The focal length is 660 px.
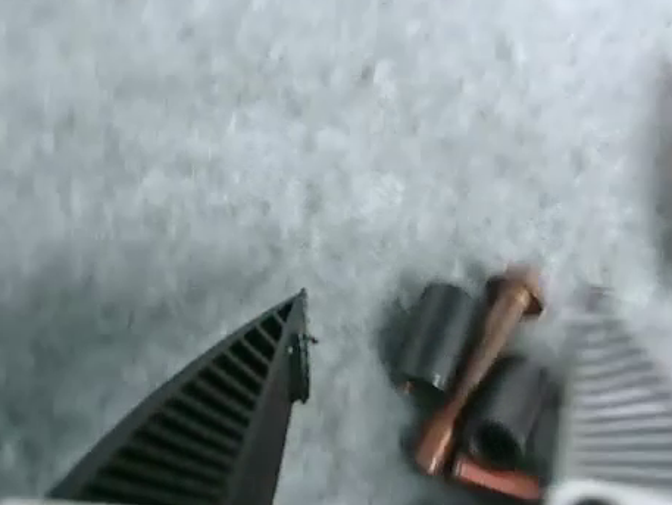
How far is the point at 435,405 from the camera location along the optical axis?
19.8 cm

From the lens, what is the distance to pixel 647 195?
11.11 inches

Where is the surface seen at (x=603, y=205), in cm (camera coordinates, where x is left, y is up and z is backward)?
(-10.9, 1.9, -26.8)

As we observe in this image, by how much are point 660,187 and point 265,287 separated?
0.626ft

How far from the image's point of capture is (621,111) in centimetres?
30.6

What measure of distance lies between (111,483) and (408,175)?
0.563ft

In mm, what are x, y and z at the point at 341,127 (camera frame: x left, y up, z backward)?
(-2, 46, -239)

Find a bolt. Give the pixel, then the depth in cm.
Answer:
(474, 364), 20.3 cm

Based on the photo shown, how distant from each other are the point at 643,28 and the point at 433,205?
205 millimetres

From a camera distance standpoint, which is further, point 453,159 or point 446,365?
point 453,159

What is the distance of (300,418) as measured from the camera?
182 millimetres

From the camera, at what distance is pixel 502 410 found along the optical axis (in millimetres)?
192

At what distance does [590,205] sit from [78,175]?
191 millimetres

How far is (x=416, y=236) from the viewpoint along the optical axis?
8.91 inches

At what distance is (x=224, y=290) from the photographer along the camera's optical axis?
0.192 metres

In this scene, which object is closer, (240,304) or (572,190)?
(240,304)

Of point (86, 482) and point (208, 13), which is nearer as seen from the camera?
point (86, 482)

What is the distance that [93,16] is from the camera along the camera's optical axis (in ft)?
0.738
